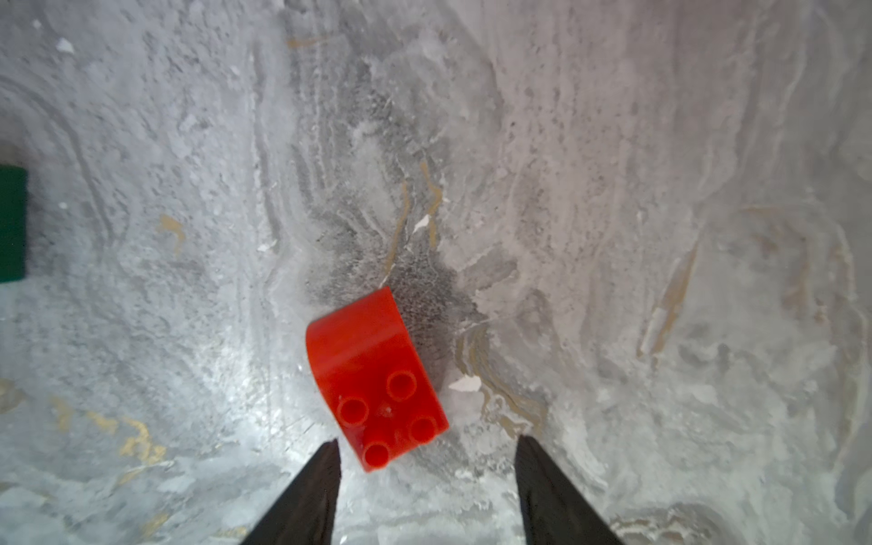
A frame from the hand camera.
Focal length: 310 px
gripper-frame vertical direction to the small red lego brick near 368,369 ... up
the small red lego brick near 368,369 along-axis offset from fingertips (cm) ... 0.8
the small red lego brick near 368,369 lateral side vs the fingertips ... left
